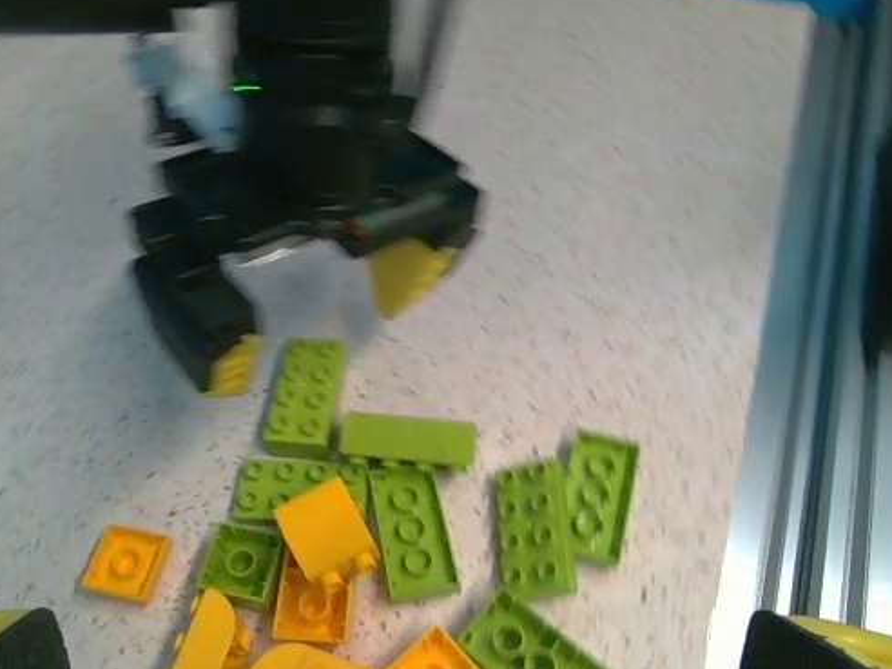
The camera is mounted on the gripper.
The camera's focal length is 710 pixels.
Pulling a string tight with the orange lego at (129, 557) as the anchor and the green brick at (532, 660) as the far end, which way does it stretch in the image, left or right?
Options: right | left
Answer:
right
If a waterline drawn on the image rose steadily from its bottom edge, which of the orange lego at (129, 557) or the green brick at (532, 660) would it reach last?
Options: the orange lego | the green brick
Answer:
the orange lego
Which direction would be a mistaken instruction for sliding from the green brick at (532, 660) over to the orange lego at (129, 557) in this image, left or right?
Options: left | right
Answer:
right
